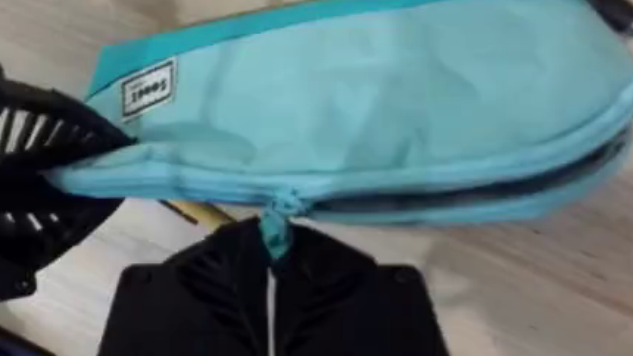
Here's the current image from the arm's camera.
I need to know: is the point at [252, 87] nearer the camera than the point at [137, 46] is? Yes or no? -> Yes.
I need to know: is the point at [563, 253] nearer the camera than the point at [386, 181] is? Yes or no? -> No.
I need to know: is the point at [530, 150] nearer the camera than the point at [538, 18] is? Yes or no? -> Yes.
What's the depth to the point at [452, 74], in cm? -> 17.9
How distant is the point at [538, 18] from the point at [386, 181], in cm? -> 7.3
